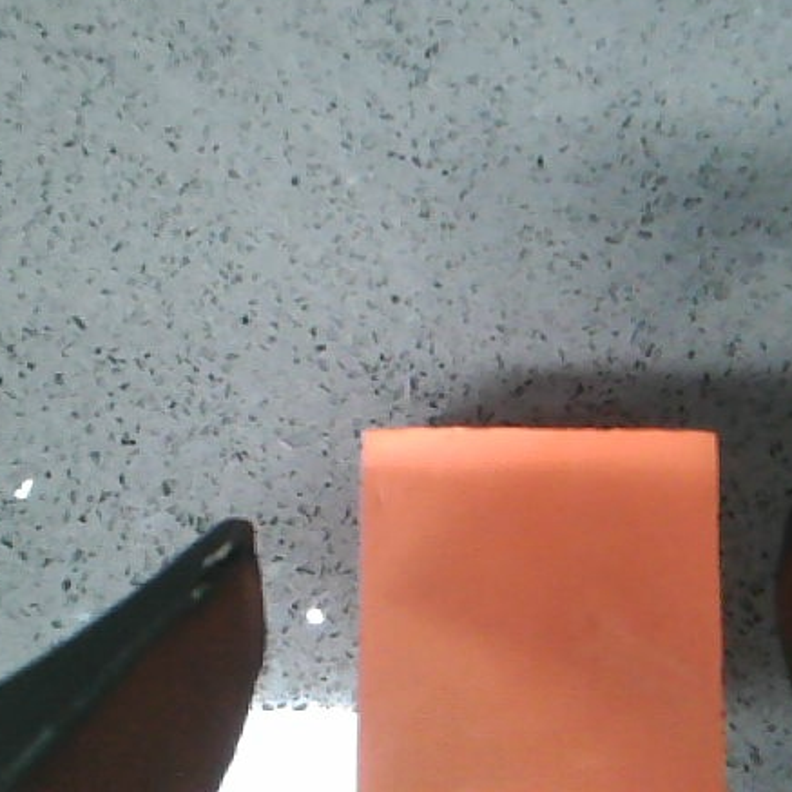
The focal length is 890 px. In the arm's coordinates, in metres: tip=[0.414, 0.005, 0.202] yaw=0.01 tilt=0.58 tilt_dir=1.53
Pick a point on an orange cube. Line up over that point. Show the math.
Orange cube: at (540, 608)
Going straight down, the gripper lands at: (534, 573)
Offset right in the picture: about 0.001 m
Offset up in the picture: about -0.005 m
Picture right, in the arm's axes = (cos(yaw), sin(yaw)) = (cos(0.01), sin(0.01)) = (1.000, 0.010)
Picture up, in the arm's axes = (-sin(yaw), cos(yaw)) = (-0.010, 1.000)
Move = offset right * picture right + offset up * picture up = 0.001 * (1.000, 0.010) + (-0.005) * (-0.010, 1.000) = (0.001, -0.005) m
Target = tip + move = (0.414, 0.005) + (0.001, -0.005) = (0.415, 0.000) m
Distance to move = sqrt(0.001^2 + (-0.005)^2) = 0.005 m
Already lined up (within 0.02 m)? 0.005 < 0.02, so yes
